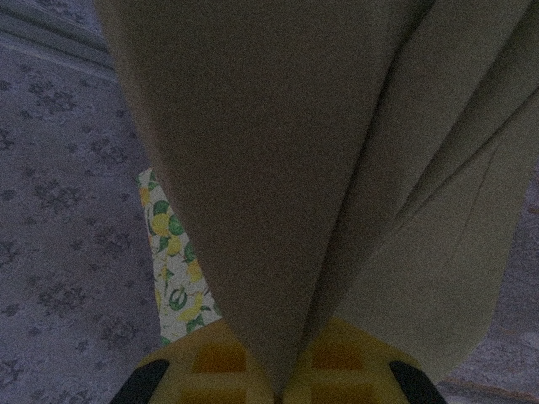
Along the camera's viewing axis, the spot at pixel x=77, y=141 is 39.8 cm out.
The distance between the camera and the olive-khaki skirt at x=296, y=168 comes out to 6.3 cm.
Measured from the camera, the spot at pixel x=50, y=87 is 37.8 cm away.
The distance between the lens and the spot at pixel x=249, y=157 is 6.2 cm.
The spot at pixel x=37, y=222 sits 35.1 cm from the camera.
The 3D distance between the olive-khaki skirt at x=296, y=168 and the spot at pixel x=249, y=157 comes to 0.9 cm.
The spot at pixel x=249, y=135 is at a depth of 6.2 cm.
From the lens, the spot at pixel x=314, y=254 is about 6.2 cm away.
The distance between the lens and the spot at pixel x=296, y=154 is 6.3 cm.
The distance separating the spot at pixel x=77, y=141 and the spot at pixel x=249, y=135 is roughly 41.4 cm.
